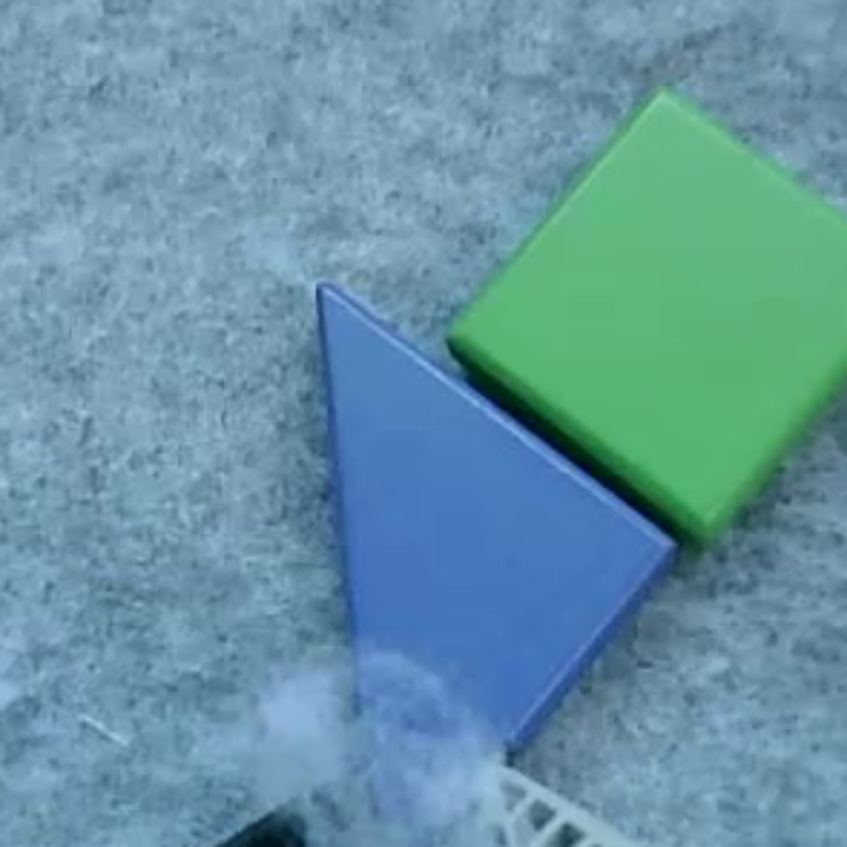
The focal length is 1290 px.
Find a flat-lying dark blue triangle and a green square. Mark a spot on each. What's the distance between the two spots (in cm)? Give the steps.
Flat-lying dark blue triangle: at (492, 558), depth ≈ 12.8 cm
Green square: at (690, 305), depth ≈ 12.9 cm
Offset in the image plane ≈ 3.2 cm
Depth offset = 12.9 - 12.8 = 0.1 cm
Straight-line distance = √(offset in the image plane² + depth offset²) = √(3.2² + 0.1²) = 3.2 cm
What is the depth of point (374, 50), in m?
0.148
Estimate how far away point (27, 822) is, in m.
0.139
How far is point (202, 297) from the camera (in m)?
0.145
